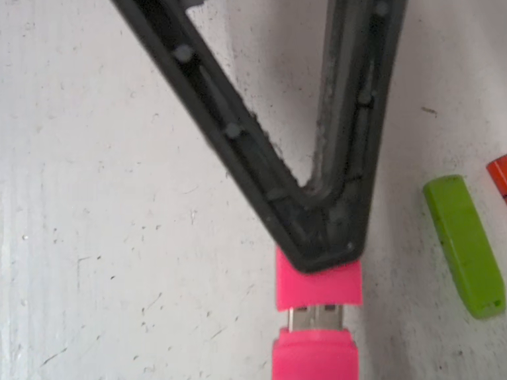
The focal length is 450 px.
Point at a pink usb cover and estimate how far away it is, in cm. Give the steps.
Location: (335, 286)
Opposite edges: (276, 279), (361, 279)
Size in the image = 361 - 276 = 85 px
Actual size: about 1.8 cm
Distance from the camera = focal length * actual size / size in the image = 450 * 1.8 / 85 = 9.5 cm
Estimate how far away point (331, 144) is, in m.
0.090
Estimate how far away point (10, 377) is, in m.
0.149
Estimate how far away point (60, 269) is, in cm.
16.3
